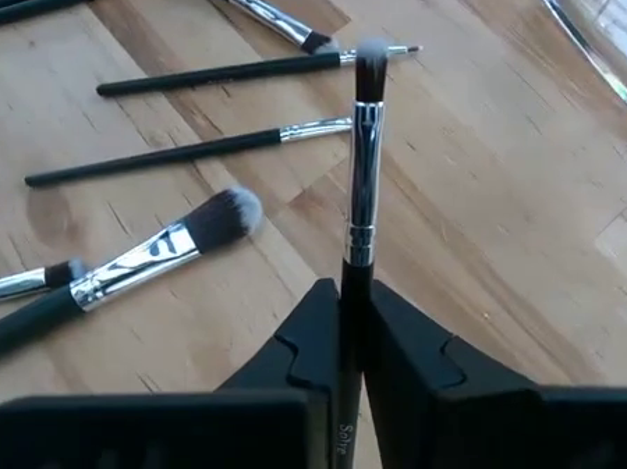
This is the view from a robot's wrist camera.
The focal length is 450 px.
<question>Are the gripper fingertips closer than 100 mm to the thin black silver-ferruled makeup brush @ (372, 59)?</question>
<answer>yep</answer>
